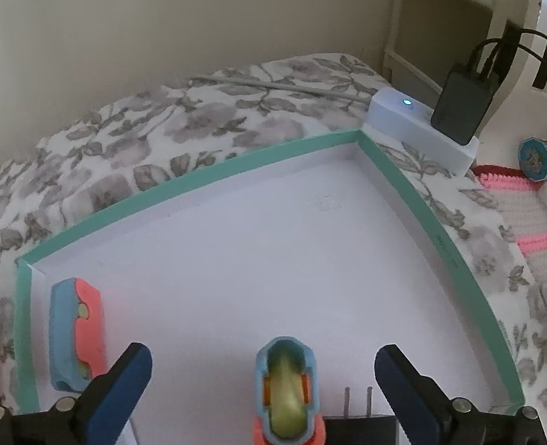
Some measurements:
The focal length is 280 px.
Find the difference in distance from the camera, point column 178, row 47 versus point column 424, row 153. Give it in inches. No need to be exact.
Estimated 4 inches.
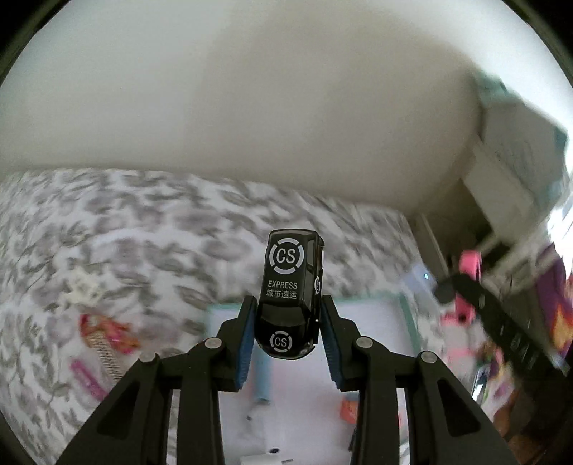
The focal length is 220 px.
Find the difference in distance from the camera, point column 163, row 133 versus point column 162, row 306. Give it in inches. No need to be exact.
Estimated 4 inches.
